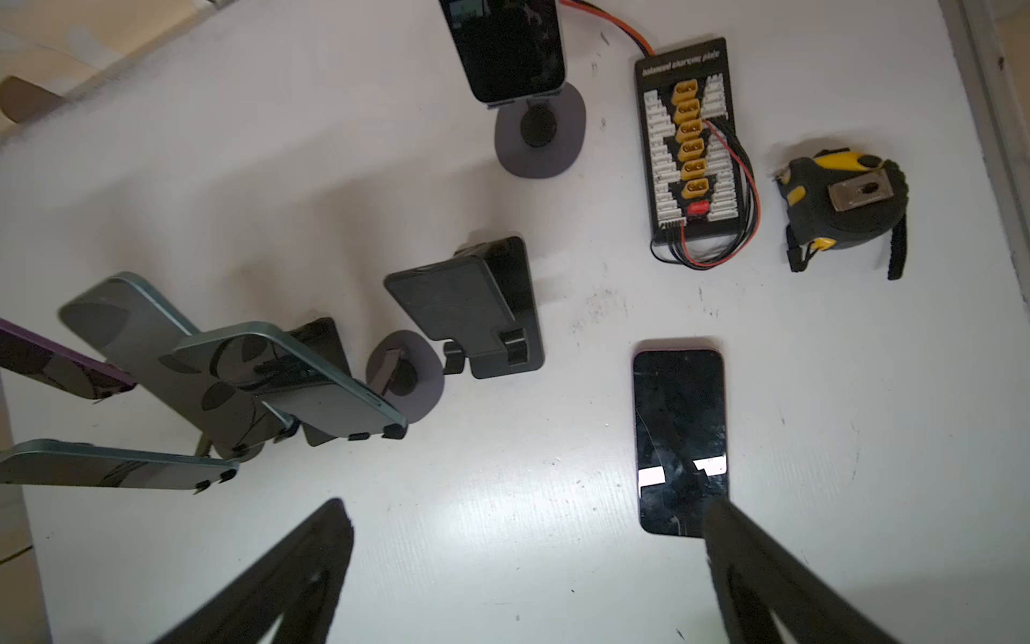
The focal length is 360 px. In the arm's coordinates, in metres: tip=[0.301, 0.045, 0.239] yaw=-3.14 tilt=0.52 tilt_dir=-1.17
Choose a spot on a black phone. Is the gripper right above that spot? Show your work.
Black phone: at (506, 34)
Spot straight below the gripper: (581, 375)
Offset right in the picture ≈ -0.041 m
Offset up in the picture ≈ 0.217 m
Picture right, in the arm's axes = (cos(yaw), sin(yaw)) = (cos(-3.14), sin(-3.14)) = (-1.000, -0.002)
Picture up, in the arm's axes = (-sin(yaw), cos(yaw)) = (0.002, -1.000)
Move = offset right · picture right + offset up · picture up = -0.041 · (-1.000, -0.002) + 0.217 · (0.002, -1.000) = (0.041, -0.217) m
Target = tip + move = (0.301, 0.045) + (0.041, -0.217) = (0.342, -0.172) m
Distance to move = √(0.041² + (-0.217)²) = 0.221 m
Lined up (within 0.02 m)? 0.221 ≥ 0.02, so no
